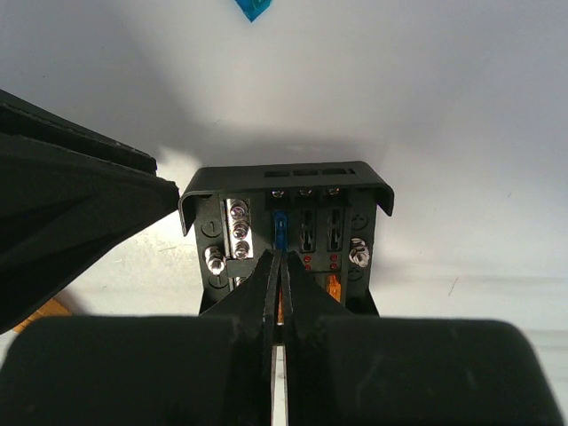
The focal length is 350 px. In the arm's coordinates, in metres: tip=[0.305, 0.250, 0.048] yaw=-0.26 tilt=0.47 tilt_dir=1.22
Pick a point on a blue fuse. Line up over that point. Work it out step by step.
Blue fuse: at (280, 219)
Going straight down, the gripper lands at: (273, 246)
Offset right in the picture ≈ 0.004 m
Offset up in the picture ≈ 0.013 m
Picture right, in the arm's axes = (cos(yaw), sin(yaw)) = (cos(-0.26), sin(-0.26)) = (0.966, -0.257)
Picture up, in the arm's axes = (-sin(yaw), cos(yaw)) = (0.257, 0.966)
Move = offset right × picture right + offset up × picture up = 0.004 × (0.966, -0.257) + 0.013 × (0.257, 0.966) = (0.007, 0.012) m
Goal = tip + move = (0.305, 0.250) + (0.007, 0.012) = (0.312, 0.262) m
Length of the move = √(0.007² + 0.012²) = 0.014 m
Lined up before the move (within 0.02 m)? 0.014 < 0.02, so yes
